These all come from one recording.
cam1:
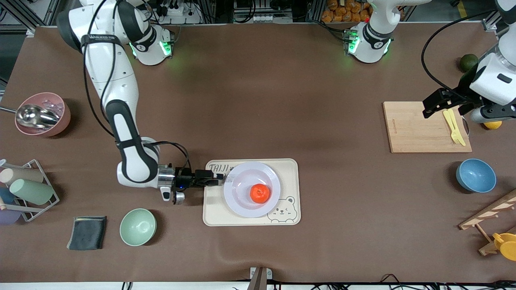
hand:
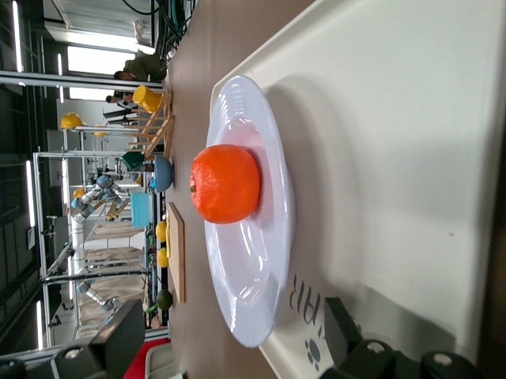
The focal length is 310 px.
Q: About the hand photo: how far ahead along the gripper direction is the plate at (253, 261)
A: 13.9cm
